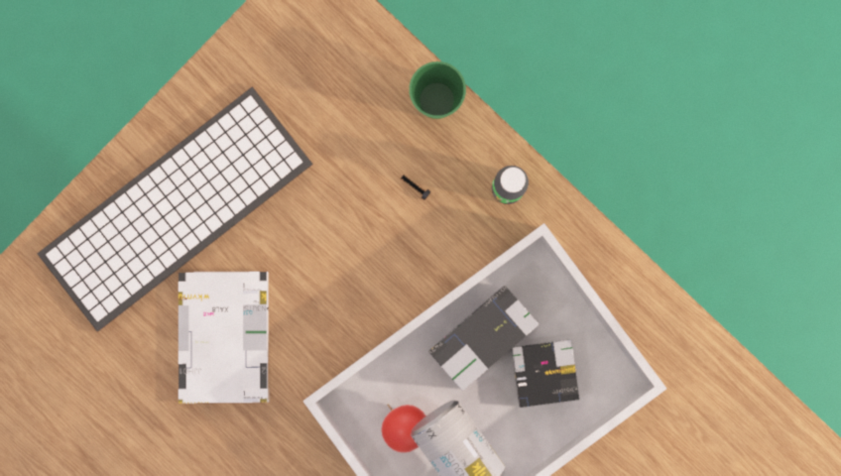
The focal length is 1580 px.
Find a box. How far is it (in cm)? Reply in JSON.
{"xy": [544, 373], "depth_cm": 204.2}
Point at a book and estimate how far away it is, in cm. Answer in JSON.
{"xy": [223, 337], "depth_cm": 206.3}
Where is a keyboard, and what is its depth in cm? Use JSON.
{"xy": [175, 208], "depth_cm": 207.3}
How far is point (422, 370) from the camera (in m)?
2.072
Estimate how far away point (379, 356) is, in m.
2.073
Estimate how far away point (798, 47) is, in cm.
275.1
